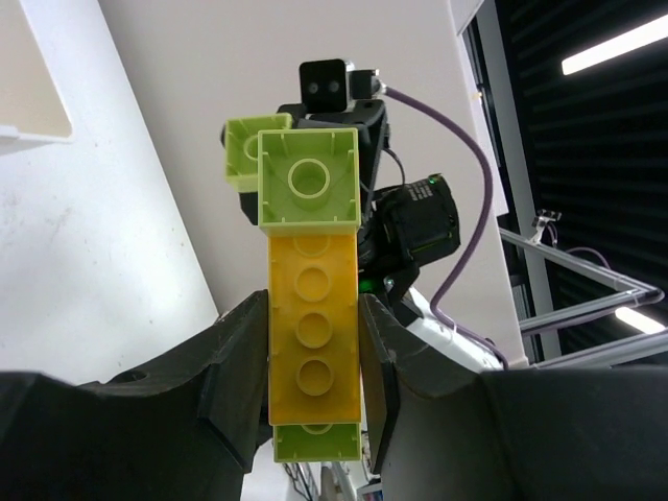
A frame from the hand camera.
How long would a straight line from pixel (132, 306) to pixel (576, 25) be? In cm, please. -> about 378.3 cm
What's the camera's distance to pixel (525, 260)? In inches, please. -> about 156.6 in
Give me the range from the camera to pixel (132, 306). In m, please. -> about 0.470 m
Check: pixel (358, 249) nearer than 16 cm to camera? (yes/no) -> no
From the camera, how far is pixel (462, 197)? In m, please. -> about 0.751 m
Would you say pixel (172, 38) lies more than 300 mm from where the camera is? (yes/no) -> yes
